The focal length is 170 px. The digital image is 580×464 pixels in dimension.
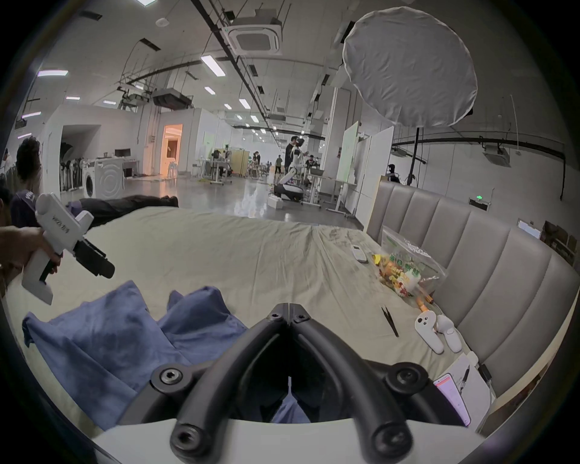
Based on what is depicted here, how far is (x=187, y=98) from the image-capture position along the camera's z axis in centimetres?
467.4

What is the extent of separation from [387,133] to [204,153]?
6.612 m

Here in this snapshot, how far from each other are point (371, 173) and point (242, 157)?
18.056ft

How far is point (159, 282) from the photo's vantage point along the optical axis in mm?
358

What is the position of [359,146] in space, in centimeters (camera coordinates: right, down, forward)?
(164.8, -203.9, 353.4)

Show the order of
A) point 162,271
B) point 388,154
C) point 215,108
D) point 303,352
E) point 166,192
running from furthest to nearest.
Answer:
point 215,108 → point 166,192 → point 388,154 → point 162,271 → point 303,352

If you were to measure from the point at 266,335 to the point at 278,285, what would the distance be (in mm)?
401

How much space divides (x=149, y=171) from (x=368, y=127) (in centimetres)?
899.4

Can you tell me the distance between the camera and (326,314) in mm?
382

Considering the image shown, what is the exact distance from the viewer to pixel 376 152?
2569mm

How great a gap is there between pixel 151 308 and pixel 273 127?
7871 mm

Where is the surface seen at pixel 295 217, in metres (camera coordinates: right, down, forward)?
(0.092, -0.249, 2.908)

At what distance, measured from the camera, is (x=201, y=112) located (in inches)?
204.35

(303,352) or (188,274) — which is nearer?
(303,352)

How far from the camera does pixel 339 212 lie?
12.379 ft

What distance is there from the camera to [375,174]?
259.5 centimetres

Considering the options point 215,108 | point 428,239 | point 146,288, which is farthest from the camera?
point 215,108

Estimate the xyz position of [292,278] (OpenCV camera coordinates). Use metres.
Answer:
(0.008, 0.139, 0.504)

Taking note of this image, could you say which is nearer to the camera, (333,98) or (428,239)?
(428,239)

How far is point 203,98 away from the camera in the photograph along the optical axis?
207.32 inches

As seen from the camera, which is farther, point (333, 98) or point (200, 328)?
point (333, 98)

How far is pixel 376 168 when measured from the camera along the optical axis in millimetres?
2545

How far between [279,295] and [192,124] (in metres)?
7.685
